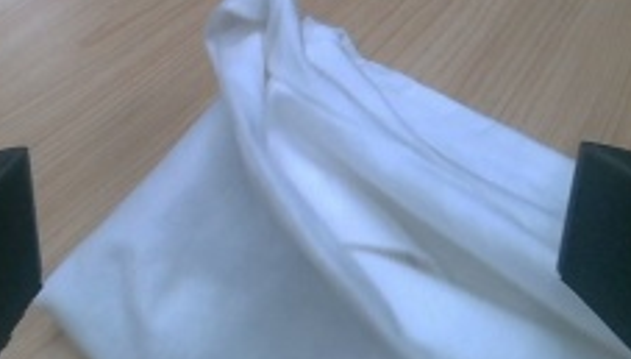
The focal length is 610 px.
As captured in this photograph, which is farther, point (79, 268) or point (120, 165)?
point (120, 165)

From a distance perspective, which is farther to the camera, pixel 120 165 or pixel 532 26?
pixel 532 26

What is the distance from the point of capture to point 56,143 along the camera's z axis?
22.8cm

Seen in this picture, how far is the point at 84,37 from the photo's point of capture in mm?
263

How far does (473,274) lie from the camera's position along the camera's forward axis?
0.207 m

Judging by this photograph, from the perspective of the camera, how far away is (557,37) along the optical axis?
30.1cm

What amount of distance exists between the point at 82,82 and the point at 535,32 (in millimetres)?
215

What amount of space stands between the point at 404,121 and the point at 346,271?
77mm

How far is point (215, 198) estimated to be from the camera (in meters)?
0.217

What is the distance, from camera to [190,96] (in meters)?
0.252

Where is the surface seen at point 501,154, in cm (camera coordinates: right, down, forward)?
(7.4, -1.1, 25.4)

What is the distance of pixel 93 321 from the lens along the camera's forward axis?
189 millimetres

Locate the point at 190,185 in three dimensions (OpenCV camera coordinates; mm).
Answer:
(-46, 2, 217)

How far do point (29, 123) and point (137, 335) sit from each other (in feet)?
0.336

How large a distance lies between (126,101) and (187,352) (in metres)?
0.110

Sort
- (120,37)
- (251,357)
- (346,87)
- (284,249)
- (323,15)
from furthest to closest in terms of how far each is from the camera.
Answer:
(323,15), (120,37), (346,87), (284,249), (251,357)

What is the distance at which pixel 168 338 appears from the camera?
19.0cm

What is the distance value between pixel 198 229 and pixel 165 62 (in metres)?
0.089

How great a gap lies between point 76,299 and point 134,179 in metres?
0.051

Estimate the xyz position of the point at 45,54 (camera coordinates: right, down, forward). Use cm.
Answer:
(-12.1, -5.6, 25.4)

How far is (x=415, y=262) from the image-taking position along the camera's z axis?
0.690ft

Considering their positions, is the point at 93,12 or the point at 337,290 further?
the point at 93,12

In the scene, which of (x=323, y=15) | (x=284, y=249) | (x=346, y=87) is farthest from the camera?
(x=323, y=15)
